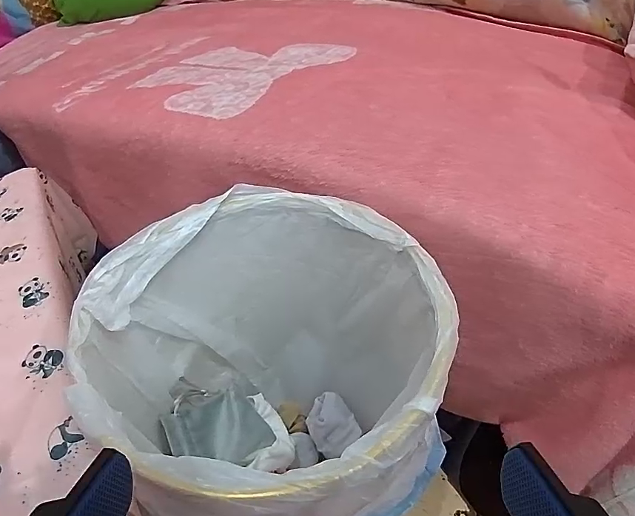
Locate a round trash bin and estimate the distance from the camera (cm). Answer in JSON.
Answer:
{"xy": [419, 305], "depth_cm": 30.6}

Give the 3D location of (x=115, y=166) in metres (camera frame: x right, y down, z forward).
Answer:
(-0.235, -0.114, 0.497)

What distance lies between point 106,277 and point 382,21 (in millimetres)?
642

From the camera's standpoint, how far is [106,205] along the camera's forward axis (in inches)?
21.98

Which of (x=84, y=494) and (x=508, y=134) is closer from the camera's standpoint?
(x=84, y=494)

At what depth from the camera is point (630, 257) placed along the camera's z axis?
279 mm

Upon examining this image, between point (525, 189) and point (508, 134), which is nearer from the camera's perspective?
point (525, 189)

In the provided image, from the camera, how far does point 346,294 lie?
15.24 inches

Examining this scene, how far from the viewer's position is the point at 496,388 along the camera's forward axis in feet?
1.171

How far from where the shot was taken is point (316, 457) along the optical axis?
0.409 meters

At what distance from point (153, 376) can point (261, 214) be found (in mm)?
156

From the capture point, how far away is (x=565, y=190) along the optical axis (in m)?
0.332

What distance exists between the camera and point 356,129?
0.401 meters

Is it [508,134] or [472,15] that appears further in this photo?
[472,15]

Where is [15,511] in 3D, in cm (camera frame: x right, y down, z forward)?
(-17.0, 13.3, 18.4)

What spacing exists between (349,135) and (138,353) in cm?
25.2

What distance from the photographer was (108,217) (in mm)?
575

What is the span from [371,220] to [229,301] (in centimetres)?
15.3
